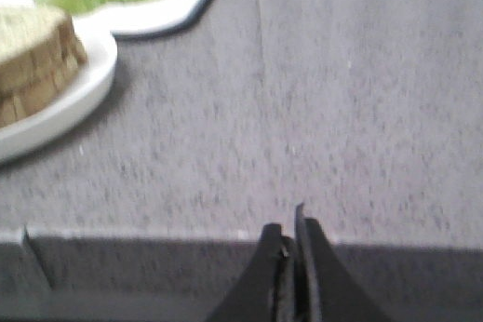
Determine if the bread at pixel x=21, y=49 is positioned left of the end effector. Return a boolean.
true

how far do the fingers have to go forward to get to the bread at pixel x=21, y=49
Something like 16.3 cm.

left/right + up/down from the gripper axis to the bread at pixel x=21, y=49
Move the gripper 15.3 cm to the left and 2.2 cm up.

